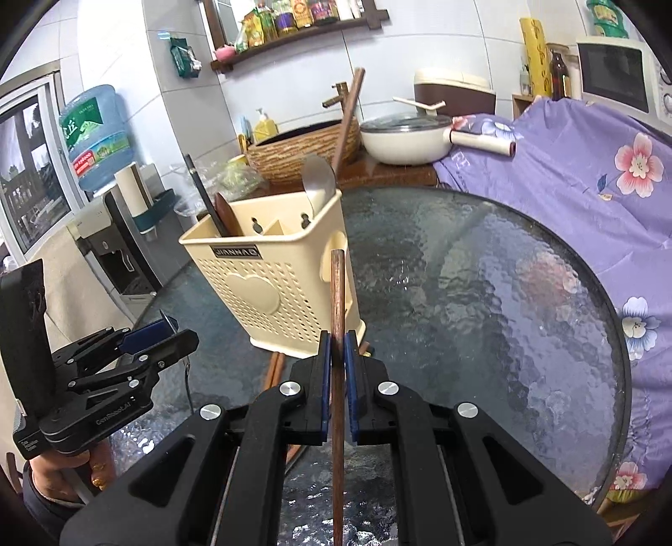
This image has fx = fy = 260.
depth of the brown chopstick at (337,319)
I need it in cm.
13.4 centimeters.
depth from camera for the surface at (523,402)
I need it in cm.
16.4 centimeters.
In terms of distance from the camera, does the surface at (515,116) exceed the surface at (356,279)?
Yep.
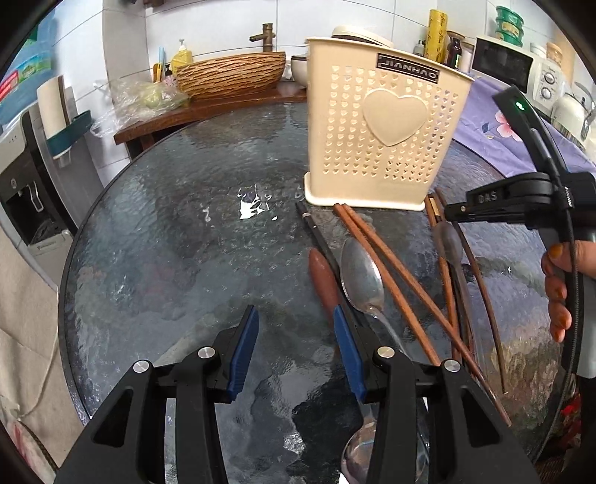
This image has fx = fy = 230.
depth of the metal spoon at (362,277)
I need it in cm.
14.9 centimeters.
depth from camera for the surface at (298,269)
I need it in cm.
17.6 centimeters.
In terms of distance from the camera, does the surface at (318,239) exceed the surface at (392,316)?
Yep.
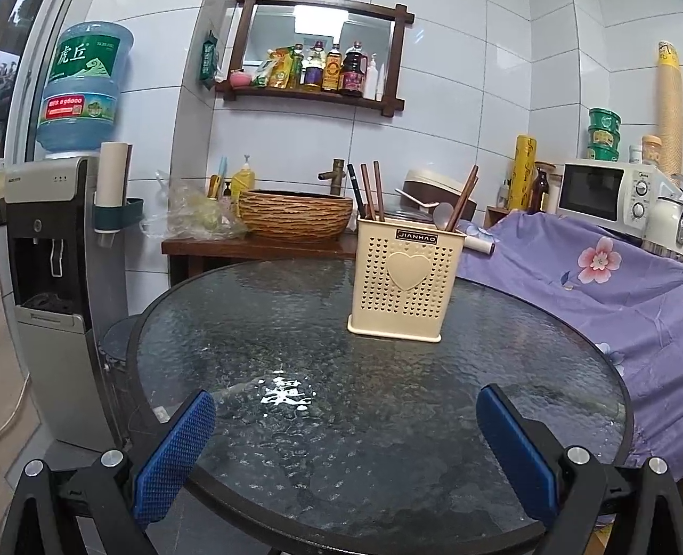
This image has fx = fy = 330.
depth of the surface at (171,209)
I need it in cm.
88.9 centimeters.
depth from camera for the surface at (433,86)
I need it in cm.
125.8 centimeters.
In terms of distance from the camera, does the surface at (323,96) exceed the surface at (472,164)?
Nope.
